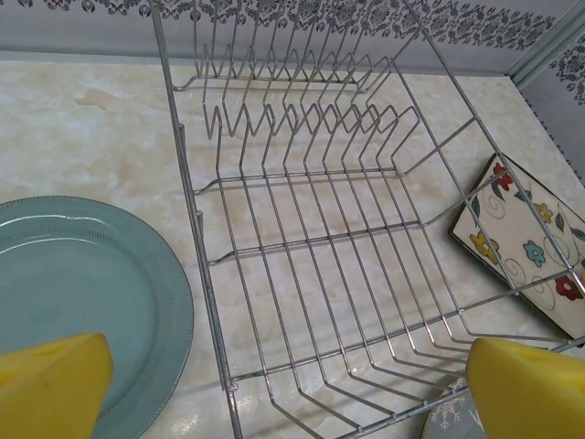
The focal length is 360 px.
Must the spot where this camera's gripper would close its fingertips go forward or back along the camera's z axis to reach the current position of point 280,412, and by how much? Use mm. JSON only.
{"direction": "forward", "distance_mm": 196}

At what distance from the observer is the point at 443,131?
566mm

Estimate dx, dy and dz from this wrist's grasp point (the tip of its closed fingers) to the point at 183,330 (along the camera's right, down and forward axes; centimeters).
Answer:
(-8.8, 5.7, 20.9)

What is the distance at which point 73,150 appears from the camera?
1.196ft

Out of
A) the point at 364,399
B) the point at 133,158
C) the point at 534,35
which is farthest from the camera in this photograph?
the point at 534,35

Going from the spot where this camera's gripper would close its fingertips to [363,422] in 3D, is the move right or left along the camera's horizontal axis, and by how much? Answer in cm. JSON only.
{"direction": "right", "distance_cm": 7.1}

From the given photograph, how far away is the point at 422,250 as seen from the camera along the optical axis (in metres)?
0.445

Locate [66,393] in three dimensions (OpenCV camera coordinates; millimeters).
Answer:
(-48, 37, 77)

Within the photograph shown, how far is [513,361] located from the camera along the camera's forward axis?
3.03 inches

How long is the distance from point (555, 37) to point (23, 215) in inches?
34.73

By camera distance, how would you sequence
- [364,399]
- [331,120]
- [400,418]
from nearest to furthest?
1. [400,418]
2. [364,399]
3. [331,120]

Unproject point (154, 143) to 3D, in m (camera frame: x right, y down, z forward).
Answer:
(-0.146, -0.088, 0.397)

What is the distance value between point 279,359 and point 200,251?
0.478 feet

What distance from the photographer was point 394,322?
15.28 inches

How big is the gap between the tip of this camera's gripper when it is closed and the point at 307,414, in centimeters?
26.6

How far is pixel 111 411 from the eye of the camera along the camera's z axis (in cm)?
26.7

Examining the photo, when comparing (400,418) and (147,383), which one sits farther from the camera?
(147,383)

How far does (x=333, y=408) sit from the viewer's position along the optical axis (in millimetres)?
329

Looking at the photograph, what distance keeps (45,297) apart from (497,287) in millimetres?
495

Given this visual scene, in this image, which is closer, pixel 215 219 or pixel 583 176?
pixel 215 219

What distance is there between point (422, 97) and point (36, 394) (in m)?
0.634

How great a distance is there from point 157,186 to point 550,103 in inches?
30.09

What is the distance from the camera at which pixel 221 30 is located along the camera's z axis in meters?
0.474

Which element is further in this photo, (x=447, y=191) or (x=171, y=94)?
(x=447, y=191)

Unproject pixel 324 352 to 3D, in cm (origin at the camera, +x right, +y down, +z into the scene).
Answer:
(3.7, 12.7, 35.0)

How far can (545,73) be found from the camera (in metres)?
0.709

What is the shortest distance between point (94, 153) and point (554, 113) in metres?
0.814
